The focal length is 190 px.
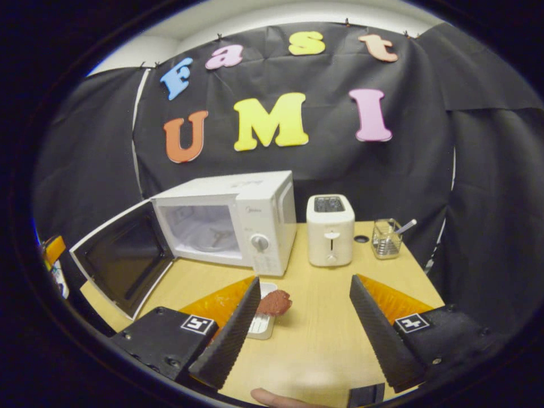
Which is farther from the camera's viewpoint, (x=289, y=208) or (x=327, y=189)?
(x=327, y=189)

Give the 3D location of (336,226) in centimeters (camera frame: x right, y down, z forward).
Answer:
(15.7, 6.4, 41.8)

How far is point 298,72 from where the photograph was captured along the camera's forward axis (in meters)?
0.667

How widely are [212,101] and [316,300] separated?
1038 mm

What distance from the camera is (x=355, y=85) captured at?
60.9 centimetres

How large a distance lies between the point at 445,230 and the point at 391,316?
3.252 ft

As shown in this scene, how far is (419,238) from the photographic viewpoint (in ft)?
2.343

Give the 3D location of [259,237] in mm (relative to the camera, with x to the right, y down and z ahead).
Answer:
(-28, 81, 389)

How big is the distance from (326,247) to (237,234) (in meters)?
0.230

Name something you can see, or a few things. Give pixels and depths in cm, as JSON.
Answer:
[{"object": "small white dish", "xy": [263, 326], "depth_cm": 25.7}, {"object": "food", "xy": [274, 301], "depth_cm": 25.8}]

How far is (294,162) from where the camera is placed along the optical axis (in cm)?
80.0

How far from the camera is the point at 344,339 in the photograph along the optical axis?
0.711ft

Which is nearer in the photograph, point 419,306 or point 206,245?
point 419,306

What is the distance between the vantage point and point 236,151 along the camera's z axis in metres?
0.844

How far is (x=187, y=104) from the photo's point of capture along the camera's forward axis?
0.812 m

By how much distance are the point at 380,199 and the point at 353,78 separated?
691mm

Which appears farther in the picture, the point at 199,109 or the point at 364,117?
the point at 199,109

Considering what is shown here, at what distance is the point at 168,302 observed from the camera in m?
0.344
